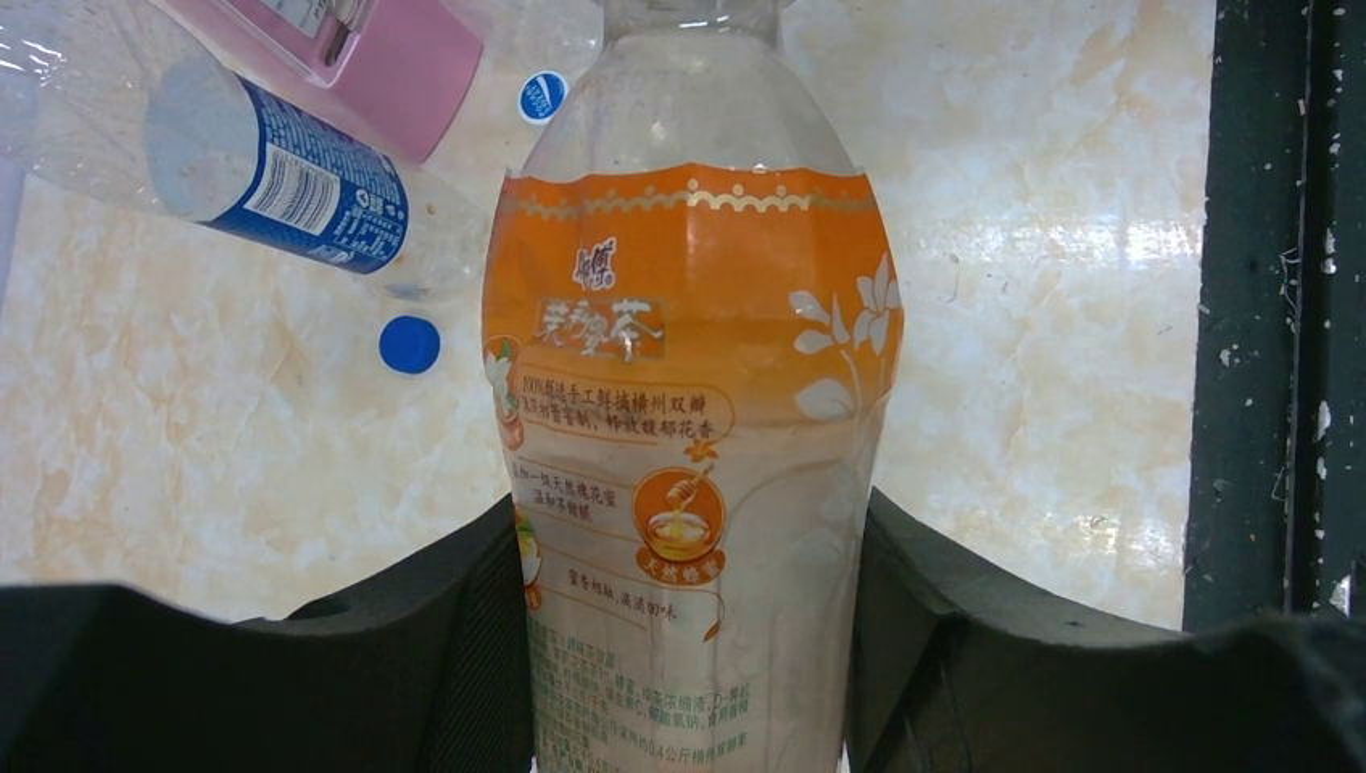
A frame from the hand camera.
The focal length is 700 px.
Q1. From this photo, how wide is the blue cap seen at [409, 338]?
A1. approximately 31 millimetres

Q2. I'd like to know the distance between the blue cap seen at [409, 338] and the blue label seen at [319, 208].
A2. approximately 112 millimetres

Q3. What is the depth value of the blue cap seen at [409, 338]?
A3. approximately 364 millimetres

